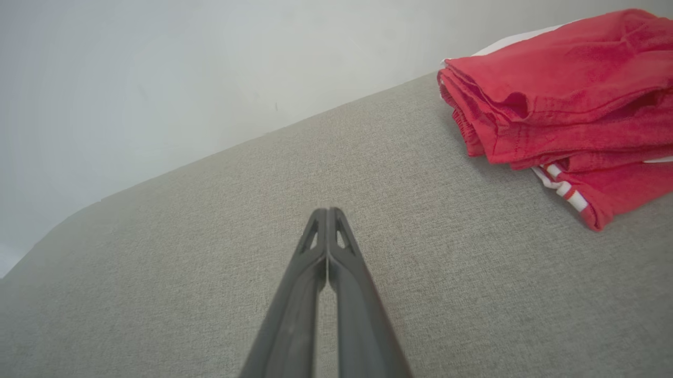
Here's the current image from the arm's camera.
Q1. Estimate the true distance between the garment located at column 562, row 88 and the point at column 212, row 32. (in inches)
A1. Approximately 23.2 in

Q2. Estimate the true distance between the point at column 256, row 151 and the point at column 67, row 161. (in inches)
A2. Approximately 25.3 in

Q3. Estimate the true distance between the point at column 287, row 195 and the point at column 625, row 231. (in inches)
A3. Approximately 10.1 in

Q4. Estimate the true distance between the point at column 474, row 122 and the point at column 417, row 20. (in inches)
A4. Approximately 17.9 in

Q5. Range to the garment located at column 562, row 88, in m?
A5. Approximately 0.168 m

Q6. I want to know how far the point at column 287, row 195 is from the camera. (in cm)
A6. Approximately 27.0 cm

